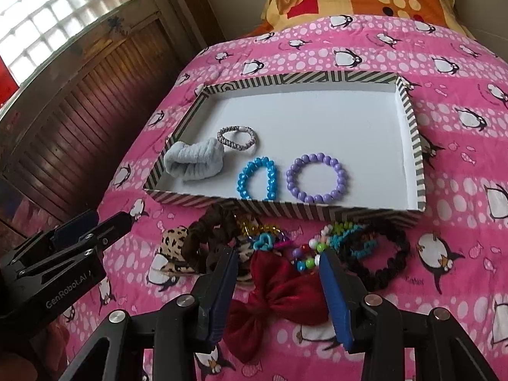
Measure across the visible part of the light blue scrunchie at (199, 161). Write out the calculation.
Physical size: about 4.7 cm
Edges: (192, 144), (196, 180)
Size in pixels = sqrt((196 - 192)^2 + (180 - 144)^2) = 36 px
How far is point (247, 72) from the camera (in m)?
0.436
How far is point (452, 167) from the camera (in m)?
0.219
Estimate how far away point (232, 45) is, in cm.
51.9
